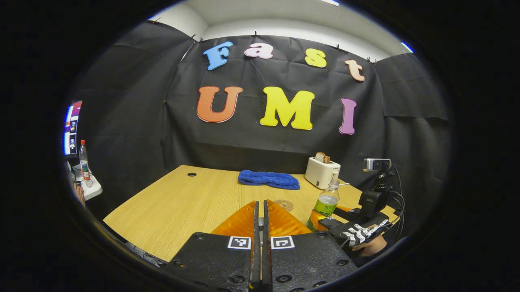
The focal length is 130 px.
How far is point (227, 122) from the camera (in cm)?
76.9
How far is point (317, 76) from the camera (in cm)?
73.7
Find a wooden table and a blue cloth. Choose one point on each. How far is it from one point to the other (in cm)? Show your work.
Wooden table: at (182, 198), depth ≈ 38.9 cm
Blue cloth: at (268, 179), depth ≈ 63.6 cm
Offset in the image plane ≈ 33.4 cm
Depth offset = 63.6 - 38.9 = 24.7 cm
Distance = sqrt(offset in the image plane^2 + depth offset^2) = sqrt(33.4^2 + 24.7^2) = 41.5 cm
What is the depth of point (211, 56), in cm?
75.0
